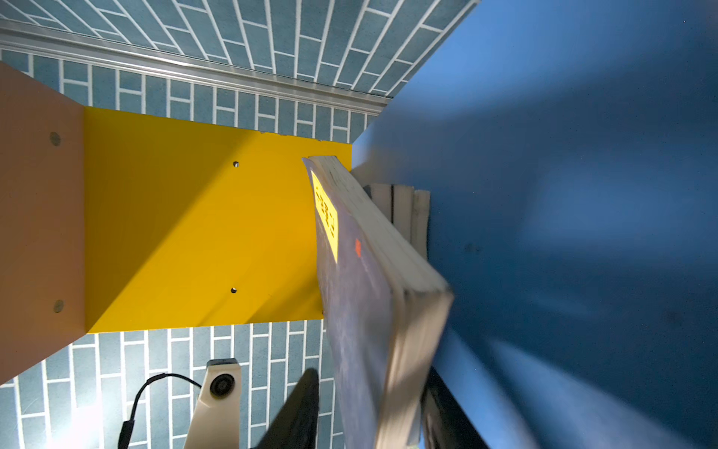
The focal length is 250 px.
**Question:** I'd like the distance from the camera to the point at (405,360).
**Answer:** 6.5 cm

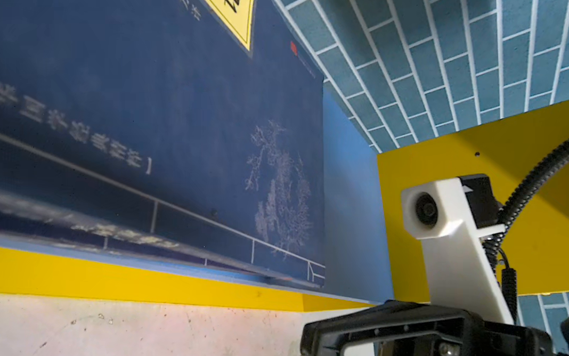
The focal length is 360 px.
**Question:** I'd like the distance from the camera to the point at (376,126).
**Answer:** 74.2 cm

